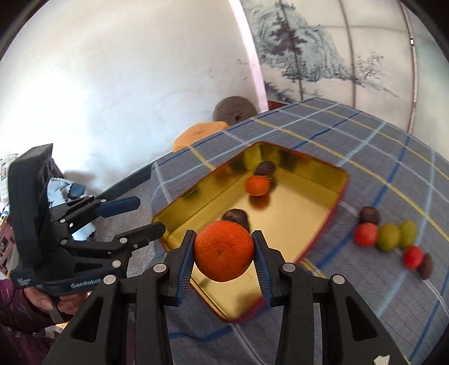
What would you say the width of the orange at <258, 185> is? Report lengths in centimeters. approximately 3.9 centimeters
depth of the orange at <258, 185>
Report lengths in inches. approximately 9.8 inches
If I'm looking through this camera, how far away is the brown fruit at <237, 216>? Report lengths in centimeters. approximately 22.1 centimeters
